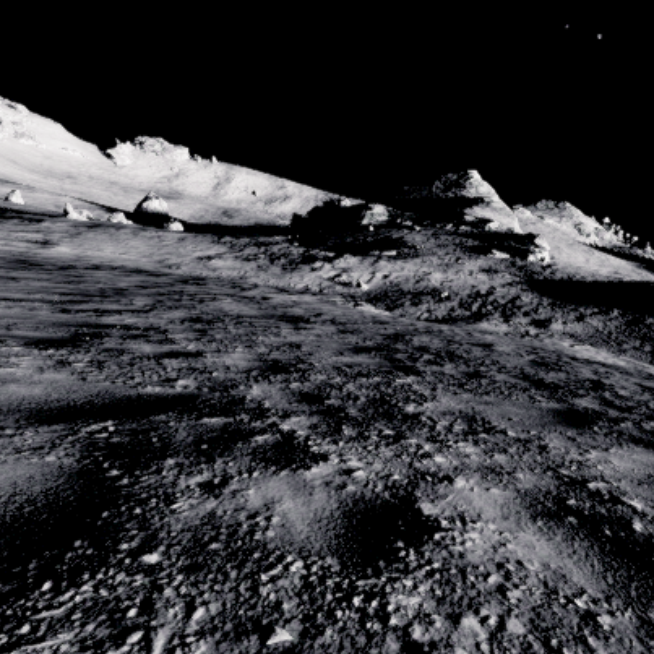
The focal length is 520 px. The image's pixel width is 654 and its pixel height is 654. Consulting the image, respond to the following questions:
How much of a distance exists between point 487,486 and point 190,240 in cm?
3561

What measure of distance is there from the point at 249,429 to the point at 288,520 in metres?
1.23

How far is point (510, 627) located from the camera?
136cm

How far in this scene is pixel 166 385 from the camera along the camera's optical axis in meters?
4.01

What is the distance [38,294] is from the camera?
9651mm

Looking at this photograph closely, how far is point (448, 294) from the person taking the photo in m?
30.8

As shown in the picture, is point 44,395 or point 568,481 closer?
point 568,481

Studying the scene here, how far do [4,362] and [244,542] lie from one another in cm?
306

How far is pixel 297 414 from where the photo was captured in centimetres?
360

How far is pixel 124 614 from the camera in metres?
1.24

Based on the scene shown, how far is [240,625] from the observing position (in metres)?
1.25

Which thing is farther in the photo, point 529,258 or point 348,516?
point 529,258

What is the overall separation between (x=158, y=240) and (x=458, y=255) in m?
26.7

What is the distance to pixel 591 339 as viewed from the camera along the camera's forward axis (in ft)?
76.7

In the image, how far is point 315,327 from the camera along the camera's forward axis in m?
11.4

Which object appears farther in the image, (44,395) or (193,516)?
(44,395)

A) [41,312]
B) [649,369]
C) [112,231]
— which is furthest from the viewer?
[112,231]

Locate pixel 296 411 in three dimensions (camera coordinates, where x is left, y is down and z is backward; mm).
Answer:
(215, 615, -3695)

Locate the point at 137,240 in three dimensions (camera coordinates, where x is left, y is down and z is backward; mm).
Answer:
(11486, -5045, -33463)

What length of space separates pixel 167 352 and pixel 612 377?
8.73 m

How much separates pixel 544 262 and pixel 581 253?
15.6 meters

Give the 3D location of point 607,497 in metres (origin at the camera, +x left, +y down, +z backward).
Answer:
(-1.53, 0.92, -2.64)

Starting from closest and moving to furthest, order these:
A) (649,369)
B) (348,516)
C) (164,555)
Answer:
(164,555)
(348,516)
(649,369)
